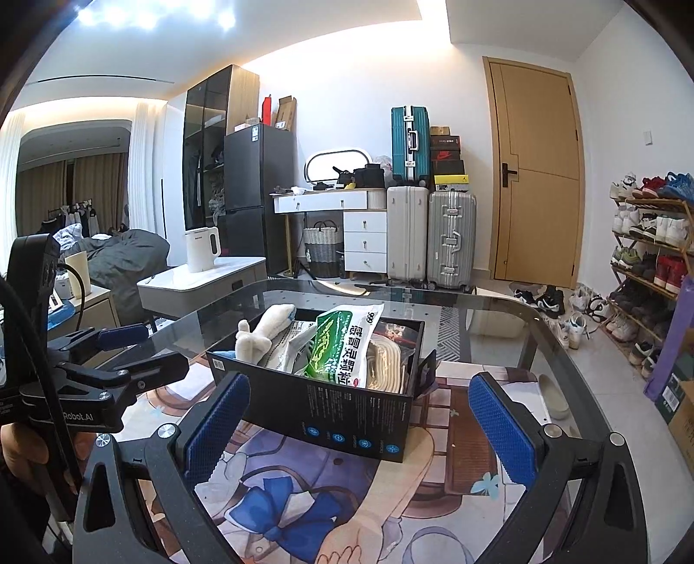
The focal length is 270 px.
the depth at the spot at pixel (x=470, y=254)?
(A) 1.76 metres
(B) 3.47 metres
(A)

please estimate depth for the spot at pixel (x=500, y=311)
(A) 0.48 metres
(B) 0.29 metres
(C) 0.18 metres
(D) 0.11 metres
(A)

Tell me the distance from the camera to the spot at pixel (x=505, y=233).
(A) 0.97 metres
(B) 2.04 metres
(B)

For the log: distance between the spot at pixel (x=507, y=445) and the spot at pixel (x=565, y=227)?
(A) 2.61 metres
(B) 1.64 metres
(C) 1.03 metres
(A)

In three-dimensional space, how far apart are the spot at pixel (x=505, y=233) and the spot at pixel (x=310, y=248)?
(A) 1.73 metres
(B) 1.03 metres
(A)

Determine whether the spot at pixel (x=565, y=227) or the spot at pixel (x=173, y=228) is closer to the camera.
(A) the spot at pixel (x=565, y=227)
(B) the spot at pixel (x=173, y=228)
(A)

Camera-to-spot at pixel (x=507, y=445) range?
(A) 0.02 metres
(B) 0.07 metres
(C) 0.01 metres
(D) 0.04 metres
(B)

